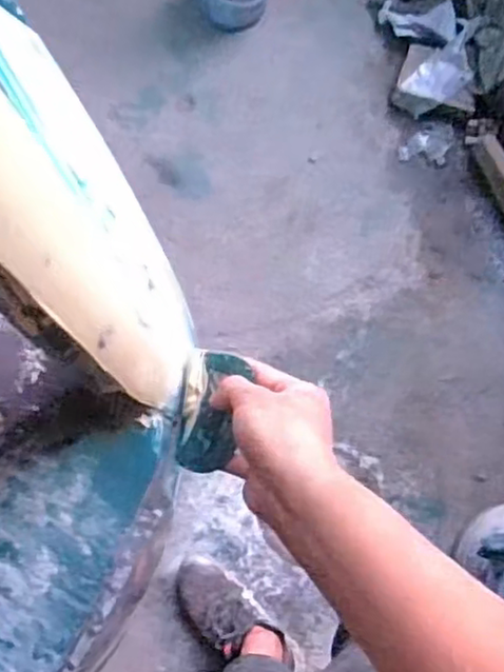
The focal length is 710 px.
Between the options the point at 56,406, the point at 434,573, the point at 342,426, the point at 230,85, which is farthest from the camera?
the point at 230,85

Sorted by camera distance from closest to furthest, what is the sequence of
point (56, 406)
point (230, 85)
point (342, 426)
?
point (56, 406)
point (342, 426)
point (230, 85)

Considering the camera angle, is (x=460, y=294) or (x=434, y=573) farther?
(x=460, y=294)

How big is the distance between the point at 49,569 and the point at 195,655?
3.226ft

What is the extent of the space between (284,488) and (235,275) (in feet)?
3.621

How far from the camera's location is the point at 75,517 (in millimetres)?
487

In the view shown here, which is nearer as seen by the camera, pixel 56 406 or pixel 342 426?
pixel 56 406

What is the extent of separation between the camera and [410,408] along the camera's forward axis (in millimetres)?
1479

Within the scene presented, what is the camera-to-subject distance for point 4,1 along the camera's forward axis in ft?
2.245

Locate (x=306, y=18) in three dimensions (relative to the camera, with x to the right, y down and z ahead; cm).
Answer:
(12.3, -72.1, 163.7)

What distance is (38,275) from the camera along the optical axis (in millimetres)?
294

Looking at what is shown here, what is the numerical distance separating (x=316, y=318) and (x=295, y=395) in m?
1.019

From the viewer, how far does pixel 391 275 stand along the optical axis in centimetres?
151.9

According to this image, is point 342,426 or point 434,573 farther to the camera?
point 342,426

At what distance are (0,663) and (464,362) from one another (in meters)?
1.188

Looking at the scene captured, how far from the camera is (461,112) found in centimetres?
150.6

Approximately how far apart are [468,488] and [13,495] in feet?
3.904

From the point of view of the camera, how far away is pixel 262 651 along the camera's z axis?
123.3 cm

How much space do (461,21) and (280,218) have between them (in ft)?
1.801

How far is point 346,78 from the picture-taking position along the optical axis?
160.1 cm

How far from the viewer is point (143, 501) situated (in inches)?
20.59

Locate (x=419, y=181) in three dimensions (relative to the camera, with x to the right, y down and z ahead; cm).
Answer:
(36.1, -33.3, 155.2)

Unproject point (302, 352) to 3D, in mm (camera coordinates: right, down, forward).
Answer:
(105, 35, 1497)
